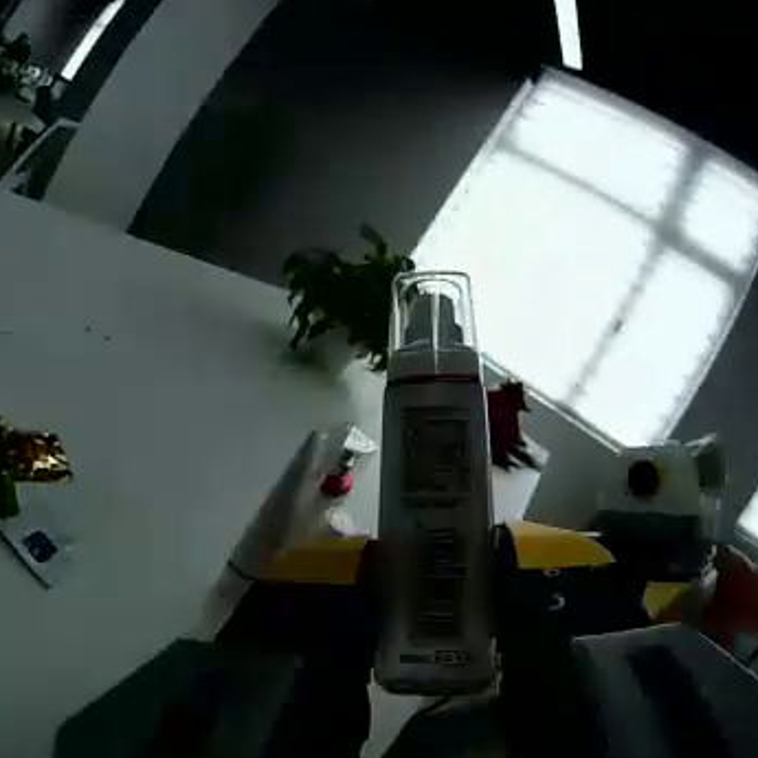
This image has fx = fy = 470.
A grasp on the tall pale pump bottle requires a jaw opening of about 27 millimeters.
The scene depth at the potted plant is 1080 millimeters.
Relative to the camera, the tall pale pump bottle sits at a depth of 107 millimeters.
